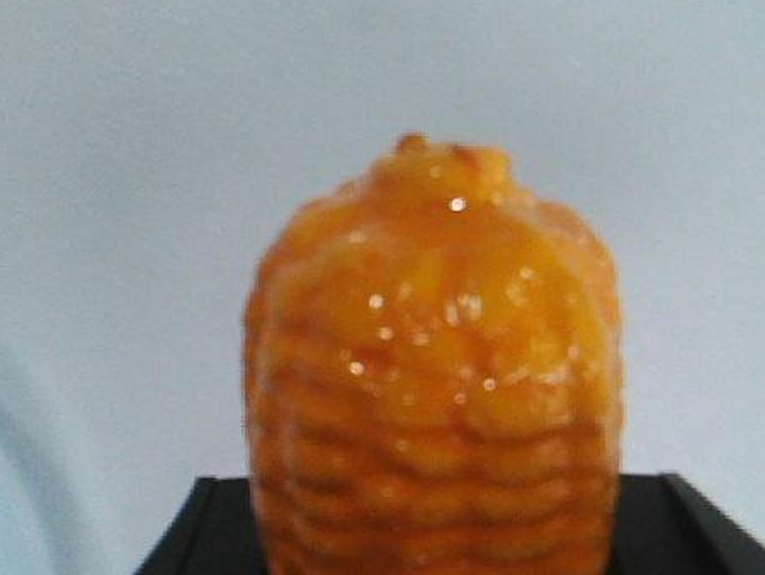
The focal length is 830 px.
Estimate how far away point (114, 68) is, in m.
0.214
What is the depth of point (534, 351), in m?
0.082
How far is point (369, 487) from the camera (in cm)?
8.1
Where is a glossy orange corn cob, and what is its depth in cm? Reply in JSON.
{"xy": [436, 368], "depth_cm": 8.0}
